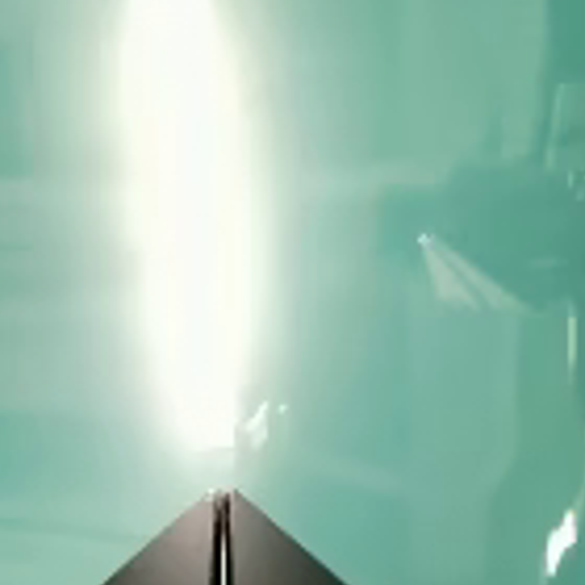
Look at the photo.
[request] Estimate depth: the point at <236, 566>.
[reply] 13.5 cm
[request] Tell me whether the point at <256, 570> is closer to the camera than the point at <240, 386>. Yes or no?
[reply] Yes
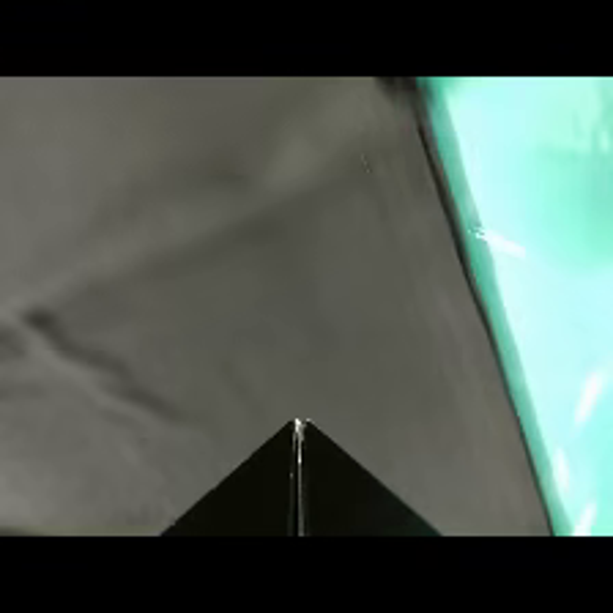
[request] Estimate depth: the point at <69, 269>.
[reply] 33.4 cm
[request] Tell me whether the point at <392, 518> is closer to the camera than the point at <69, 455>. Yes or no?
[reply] Yes
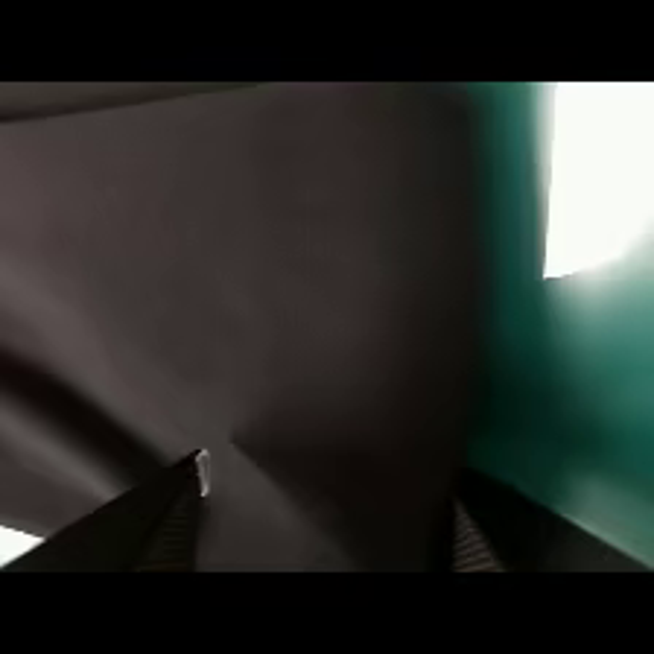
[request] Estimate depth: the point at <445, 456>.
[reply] 14.6 cm
